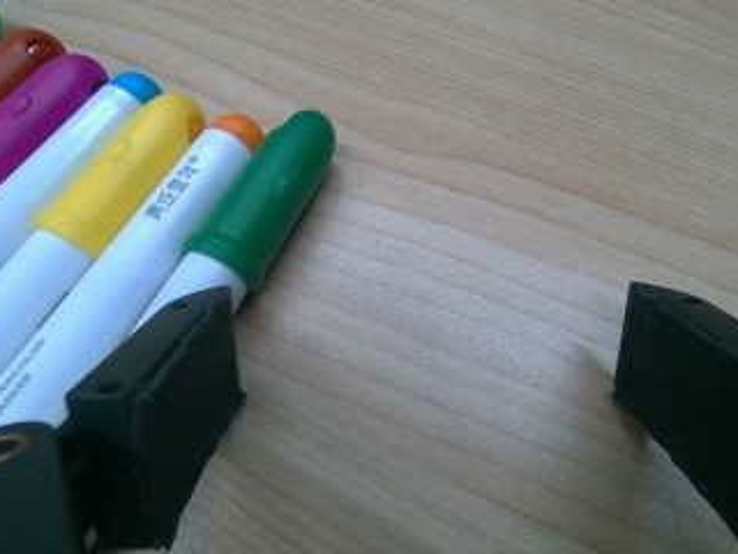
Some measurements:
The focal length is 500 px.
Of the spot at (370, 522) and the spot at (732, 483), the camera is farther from the spot at (370, 522).
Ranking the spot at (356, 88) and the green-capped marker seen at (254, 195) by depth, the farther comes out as the spot at (356, 88).
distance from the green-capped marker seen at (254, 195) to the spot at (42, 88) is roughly 60 mm
